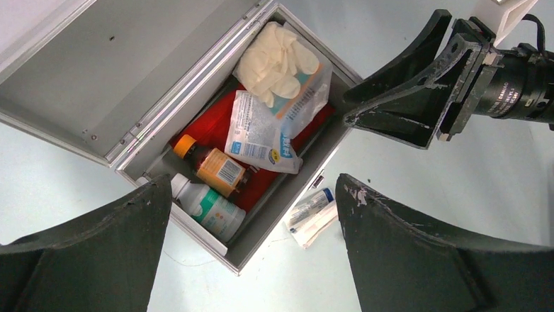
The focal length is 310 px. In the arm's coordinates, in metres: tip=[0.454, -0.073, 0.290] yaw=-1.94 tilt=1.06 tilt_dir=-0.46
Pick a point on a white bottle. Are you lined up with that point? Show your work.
White bottle: pixel (217, 214)
Spot straight below the gripper: (225, 192)
Error right in the picture ≈ -0.009 m
Error up in the picture ≈ -0.026 m
Picture right, in the arm's axes = (cos(yaw), sin(yaw)) = (cos(-1.94), sin(-1.94)) = (-0.361, -0.933)
Picture up, in the arm's axes = (-sin(yaw), cos(yaw)) = (0.933, -0.361)
Move = error right × picture right + error up × picture up = -0.009 × (-0.361, -0.933) + (-0.026) × (0.933, -0.361) = (-0.021, 0.018) m
Target = tip + move = (0.454, -0.073) + (-0.021, 0.018) = (0.433, -0.055) m
Length of the move = √((-0.021)² + 0.018²) = 0.028 m
Lined up (within 0.02 m)? 0.028 ≥ 0.02, so no
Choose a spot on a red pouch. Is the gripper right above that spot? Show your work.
Red pouch: pixel (208, 127)
Spot straight below the gripper: (225, 192)
Error right in the picture ≈ -0.021 m
Error up in the picture ≈ 0.083 m
Picture right, in the arm's axes = (cos(yaw), sin(yaw)) = (cos(-1.94), sin(-1.94)) = (-0.361, -0.933)
Picture up, in the arm's axes = (-sin(yaw), cos(yaw)) = (0.933, -0.361)
Move = error right × picture right + error up × picture up = -0.021 × (-0.361, -0.933) + 0.083 × (0.933, -0.361) = (0.085, -0.010) m
Target = tip + move = (0.454, -0.073) + (0.085, -0.010) = (0.539, -0.083) m
Length of the move = √(0.085² + (-0.010)²) = 0.086 m
Lined up (within 0.02 m)? 0.086 ≥ 0.02, so no
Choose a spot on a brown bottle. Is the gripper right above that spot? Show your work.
Brown bottle: pixel (223, 174)
Spot straight below the gripper: (225, 192)
Error right in the picture ≈ -0.002 m
Error up in the picture ≈ 0.022 m
Picture right, in the arm's axes = (cos(yaw), sin(yaw)) = (cos(-1.94), sin(-1.94)) = (-0.361, -0.933)
Picture up, in the arm's axes = (-sin(yaw), cos(yaw)) = (0.933, -0.361)
Move = error right × picture right + error up × picture up = -0.002 × (-0.361, -0.933) + 0.022 × (0.933, -0.361) = (0.021, -0.006) m
Target = tip + move = (0.454, -0.073) + (0.021, -0.006) = (0.475, -0.079) m
Length of the move = √(0.021² + (-0.006)²) = 0.022 m
Lined up (within 0.02 m)? 0.022 ≥ 0.02, so no
